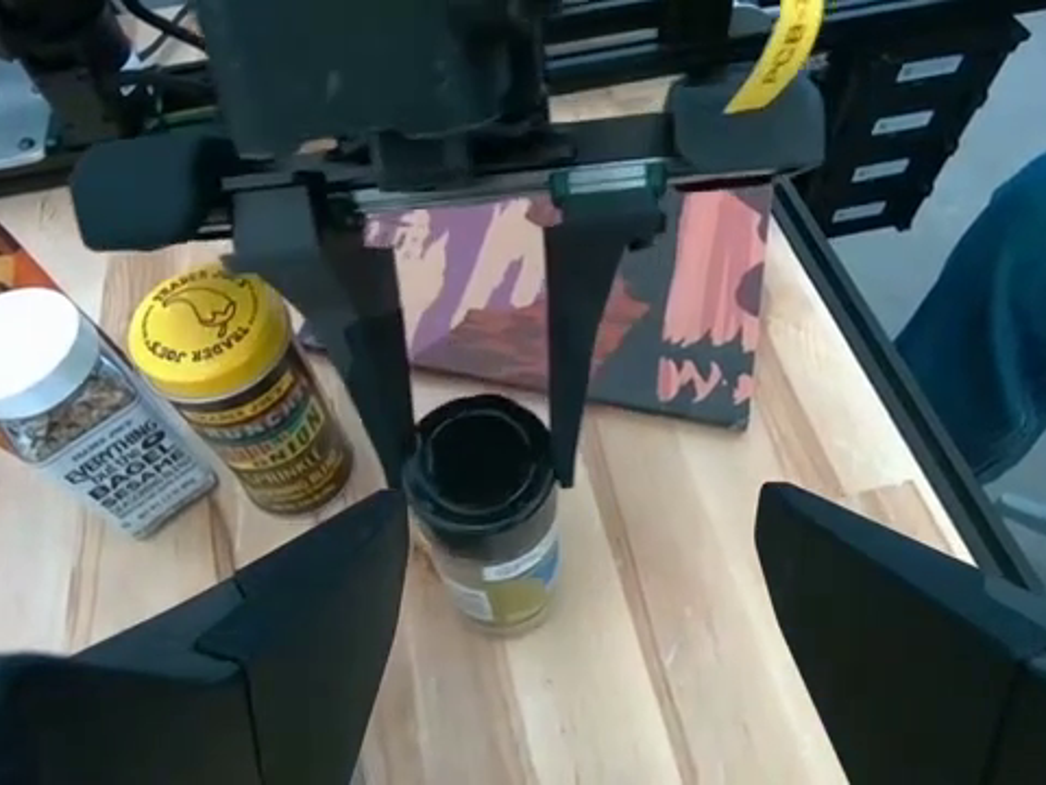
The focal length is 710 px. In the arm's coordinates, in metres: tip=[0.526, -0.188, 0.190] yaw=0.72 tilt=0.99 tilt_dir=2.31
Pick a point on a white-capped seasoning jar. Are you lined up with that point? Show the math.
White-capped seasoning jar: at (27, 367)
Where the gripper would land, going straight down: (572, 748)
Gap right in the picture ≈ -0.167 m
Gap up in the picture ≈ 0.088 m
Picture right, in the arm's axes = (cos(yaw), sin(yaw)) = (cos(0.72), sin(0.72)) = (0.752, 0.659)
Picture up, in the arm's axes = (-sin(yaw), cos(yaw)) = (-0.659, 0.752)
Move = gap right × picture right + gap up × picture up = -0.167 × (0.752, 0.659) + 0.088 × (-0.659, 0.752) = (-0.184, -0.044) m
Goal = tip + move = (0.526, -0.188) + (-0.184, -0.044) = (0.342, -0.232) m
Distance to move = √((-0.184)² + (-0.044)²) = 0.189 m
Lined up (within 0.02 m)? 0.189 ≥ 0.02, so no
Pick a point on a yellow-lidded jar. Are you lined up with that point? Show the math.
Yellow-lidded jar: at (210, 339)
Where the gripper would land, going straight down: (572, 748)
Gap right in the picture ≈ -0.111 m
Gap up in the picture ≈ 0.097 m
Picture right, in the arm's axes = (cos(yaw), sin(yaw)) = (cos(0.72), sin(0.72)) = (0.752, 0.659)
Picture up, in the arm's axes = (-sin(yaw), cos(yaw)) = (-0.659, 0.752)
Move = gap right × picture right + gap up × picture up = -0.111 × (0.752, 0.659) + 0.097 × (-0.659, 0.752) = (-0.147, 0.000) m
Goal = tip + move = (0.526, -0.188) + (-0.147, 0.000) = (0.379, -0.188) m
Distance to move = √((-0.147)² + 0.000²) = 0.147 m
Lined up (within 0.02 m)? 0.147 ≥ 0.02, so no
